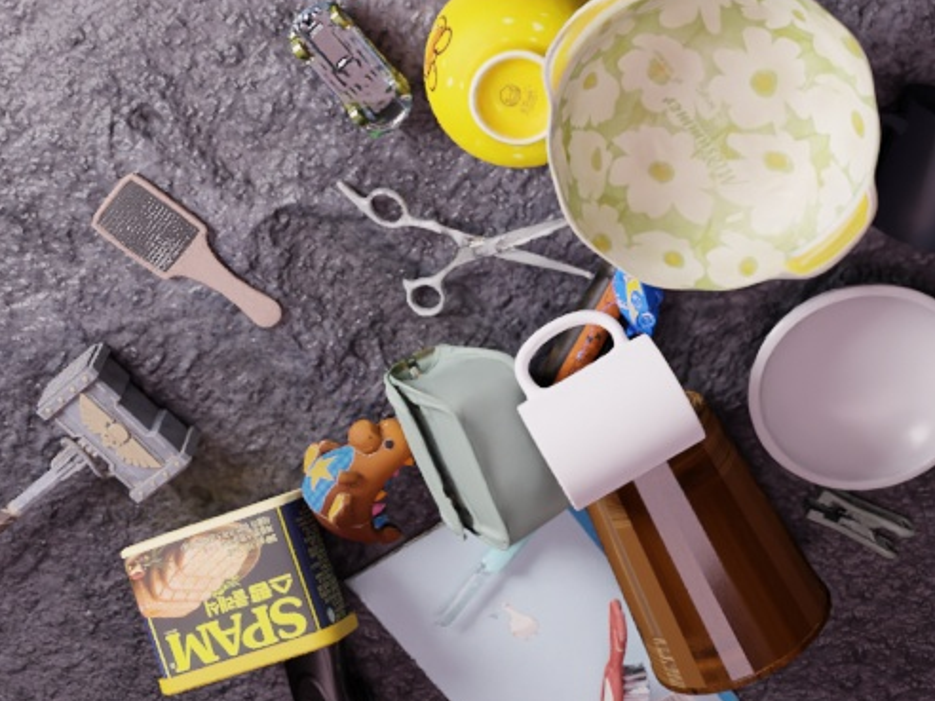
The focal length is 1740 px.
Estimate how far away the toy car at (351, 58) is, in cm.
105.8
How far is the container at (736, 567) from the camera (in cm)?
116.5
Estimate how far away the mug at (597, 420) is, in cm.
107.2
